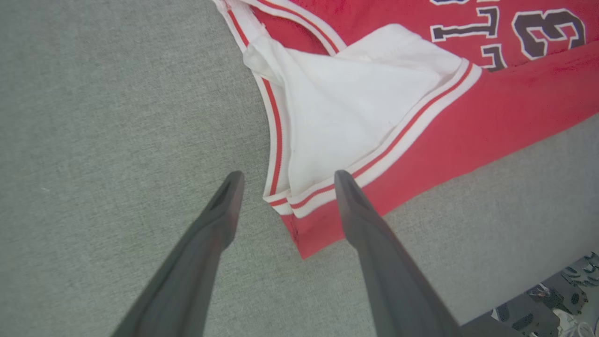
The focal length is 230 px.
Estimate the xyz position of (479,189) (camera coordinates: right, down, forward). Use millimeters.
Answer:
(148, 23, 184)

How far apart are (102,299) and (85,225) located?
0.05 meters

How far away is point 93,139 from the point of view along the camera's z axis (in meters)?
0.15

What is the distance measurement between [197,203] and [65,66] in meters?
0.14

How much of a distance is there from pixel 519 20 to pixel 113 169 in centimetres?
34.3

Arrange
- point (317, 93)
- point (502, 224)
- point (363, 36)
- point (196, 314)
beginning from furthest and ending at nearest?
point (502, 224) → point (363, 36) → point (317, 93) → point (196, 314)

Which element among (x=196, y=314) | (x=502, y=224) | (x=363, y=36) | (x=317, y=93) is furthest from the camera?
(x=502, y=224)

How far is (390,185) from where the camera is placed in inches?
6.25

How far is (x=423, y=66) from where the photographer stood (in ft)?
0.51

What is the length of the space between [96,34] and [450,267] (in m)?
0.33

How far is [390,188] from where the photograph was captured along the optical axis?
15.9 cm

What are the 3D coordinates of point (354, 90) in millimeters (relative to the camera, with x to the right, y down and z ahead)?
(38, -48, 156)

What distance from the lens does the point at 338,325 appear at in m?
0.18

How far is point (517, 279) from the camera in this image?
20.0 centimetres

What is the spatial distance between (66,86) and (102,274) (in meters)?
0.13

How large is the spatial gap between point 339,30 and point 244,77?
0.255 feet

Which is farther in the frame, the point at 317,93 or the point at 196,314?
the point at 317,93

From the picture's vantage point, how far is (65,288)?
0.15 meters

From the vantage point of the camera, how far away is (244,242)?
0.526ft

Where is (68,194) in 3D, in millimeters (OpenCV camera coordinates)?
(-159, 23, 149)

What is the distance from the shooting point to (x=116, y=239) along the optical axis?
0.497ft

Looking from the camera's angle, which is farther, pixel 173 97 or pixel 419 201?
pixel 419 201
